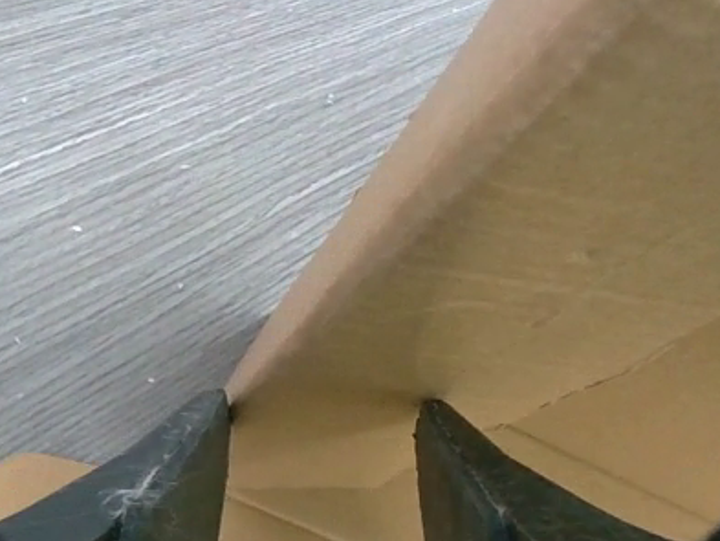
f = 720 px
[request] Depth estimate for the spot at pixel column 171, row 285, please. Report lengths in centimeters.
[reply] Its depth is about 21.9cm.
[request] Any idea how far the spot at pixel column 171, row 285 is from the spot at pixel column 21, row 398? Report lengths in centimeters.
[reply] Close to 5.6cm.
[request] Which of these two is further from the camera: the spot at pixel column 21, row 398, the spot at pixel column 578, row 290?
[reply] It's the spot at pixel column 21, row 398.
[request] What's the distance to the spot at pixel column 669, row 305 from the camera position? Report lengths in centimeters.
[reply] Estimated at 11.4cm.
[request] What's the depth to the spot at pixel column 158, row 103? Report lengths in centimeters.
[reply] About 25.1cm from the camera.
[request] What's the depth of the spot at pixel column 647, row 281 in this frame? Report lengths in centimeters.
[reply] Roughly 10.8cm from the viewpoint.
